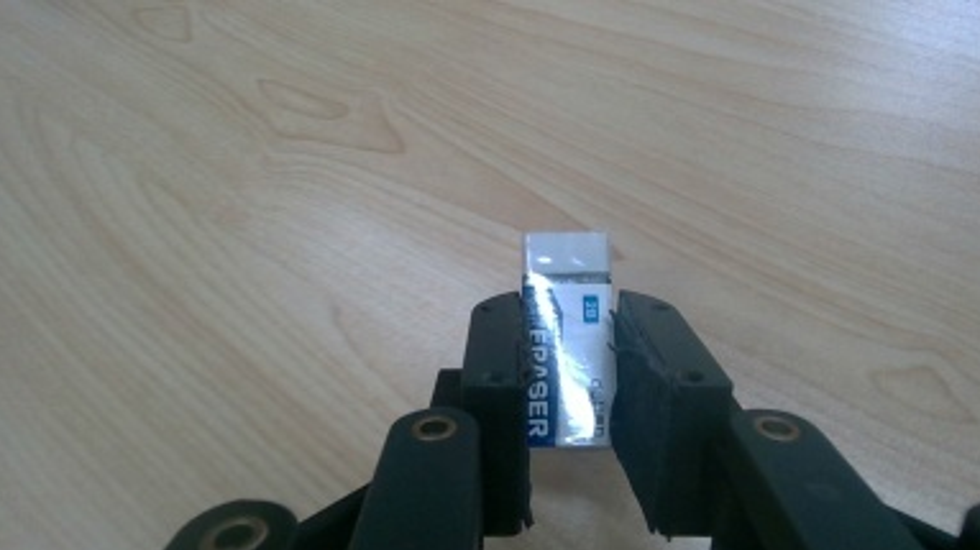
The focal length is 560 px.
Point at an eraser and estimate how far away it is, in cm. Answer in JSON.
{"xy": [569, 346], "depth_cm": 9.2}
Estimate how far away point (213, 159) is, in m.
0.170
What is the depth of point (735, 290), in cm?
13.6
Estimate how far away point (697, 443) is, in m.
0.074
